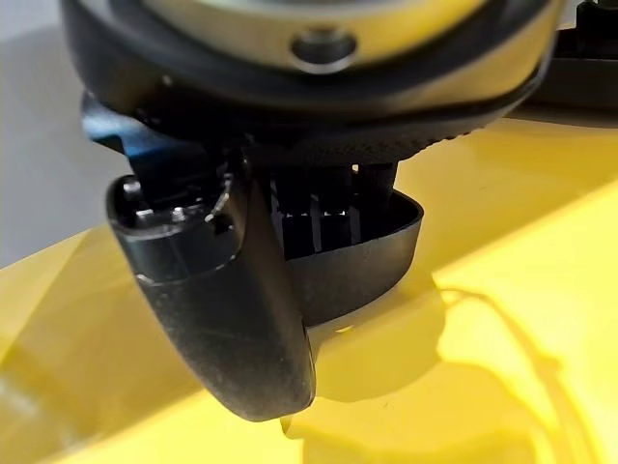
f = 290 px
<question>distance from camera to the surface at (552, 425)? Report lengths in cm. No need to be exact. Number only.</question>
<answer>10</answer>
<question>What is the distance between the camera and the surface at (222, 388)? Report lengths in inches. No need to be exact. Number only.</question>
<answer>3</answer>
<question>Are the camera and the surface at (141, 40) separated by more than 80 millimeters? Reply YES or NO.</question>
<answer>NO</answer>
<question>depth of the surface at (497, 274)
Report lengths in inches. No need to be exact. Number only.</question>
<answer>6</answer>
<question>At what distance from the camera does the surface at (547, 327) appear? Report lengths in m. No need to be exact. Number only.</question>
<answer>0.12</answer>
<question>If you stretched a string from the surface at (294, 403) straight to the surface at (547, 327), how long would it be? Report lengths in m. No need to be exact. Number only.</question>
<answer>0.11</answer>
